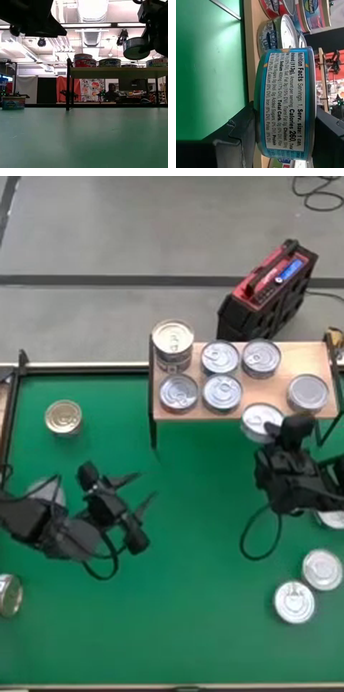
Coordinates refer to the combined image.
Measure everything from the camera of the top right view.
<question>What would you say the width of the blue-labelled tin at (x=285, y=102) is? (Unit: centimetres) Digits only.</question>
<answer>3.4</answer>
<question>How long is the blue-labelled tin at (x=285, y=102)? (Unit: centimetres) Digits only.</question>
<answer>6.8</answer>
